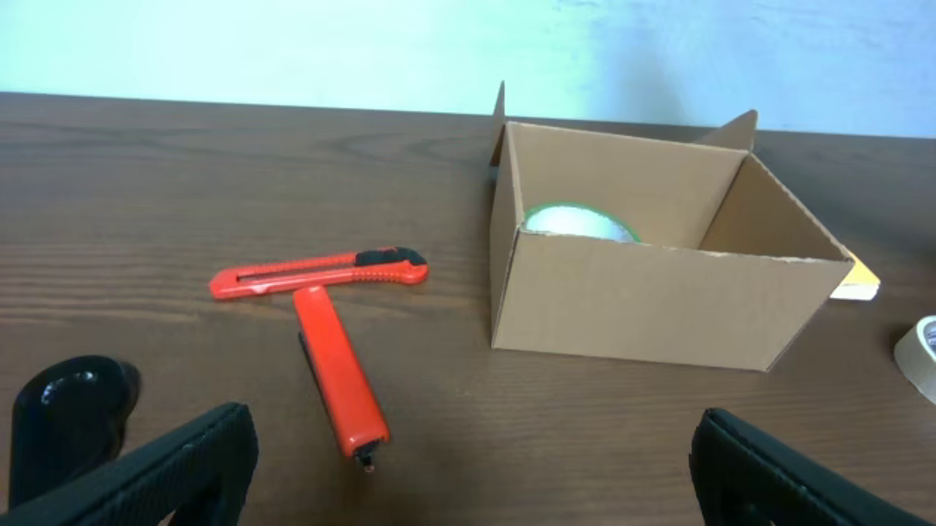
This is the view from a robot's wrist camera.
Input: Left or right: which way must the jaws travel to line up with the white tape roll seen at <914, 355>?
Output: right
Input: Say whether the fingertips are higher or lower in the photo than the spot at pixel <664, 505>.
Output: higher
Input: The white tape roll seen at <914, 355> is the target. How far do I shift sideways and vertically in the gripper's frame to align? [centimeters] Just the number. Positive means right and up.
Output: (30.3, -12.6)
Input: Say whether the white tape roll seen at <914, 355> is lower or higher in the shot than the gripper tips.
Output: higher
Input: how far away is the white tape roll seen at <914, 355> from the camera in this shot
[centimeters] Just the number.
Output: 32.1
